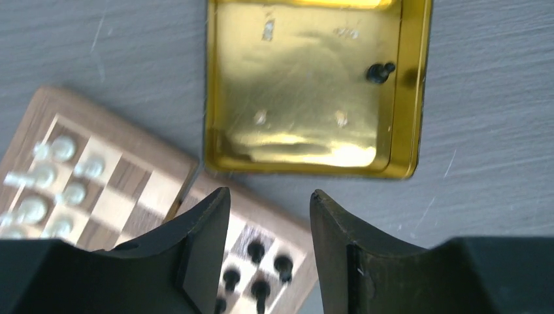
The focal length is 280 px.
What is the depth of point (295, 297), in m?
0.263
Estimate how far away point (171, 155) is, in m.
0.242
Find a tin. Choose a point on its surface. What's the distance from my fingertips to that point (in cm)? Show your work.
Where the fingertips would meet: at (267, 195), depth ≈ 14.9 cm
Tin: at (307, 104), depth ≈ 26.6 cm
Ahead = object depth − fingertip depth = 26.6 − 14.9 = 11.7 cm
Right of the fingertips ≈ 3.5 cm
Down from the fingertips ≈ -7.0 cm
Straight-line distance = √(ahead² + right² + down²) = √(11.7² + 3.5² + (-7.0)²) = 14.1 cm
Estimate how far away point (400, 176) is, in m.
0.228
